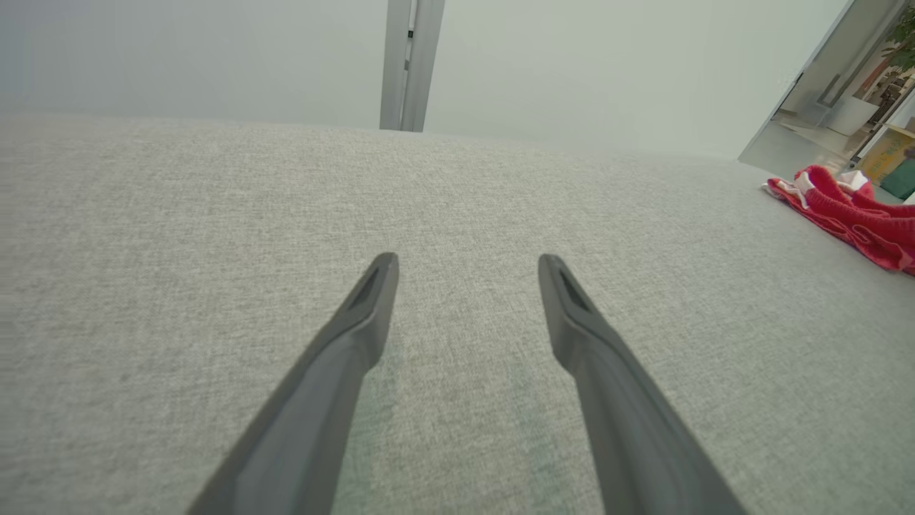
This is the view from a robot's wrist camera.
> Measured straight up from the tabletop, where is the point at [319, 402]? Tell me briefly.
Its height is 4.2 centimeters.
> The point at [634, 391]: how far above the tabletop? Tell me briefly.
It's 5.7 centimeters up.
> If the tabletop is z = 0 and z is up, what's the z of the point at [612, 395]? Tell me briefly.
Its height is 5.5 centimeters.
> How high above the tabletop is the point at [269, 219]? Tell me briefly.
It's 0.0 centimeters up.
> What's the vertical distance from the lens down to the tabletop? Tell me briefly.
It's 10.9 centimeters up.
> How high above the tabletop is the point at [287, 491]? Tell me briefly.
It's 4.2 centimeters up.
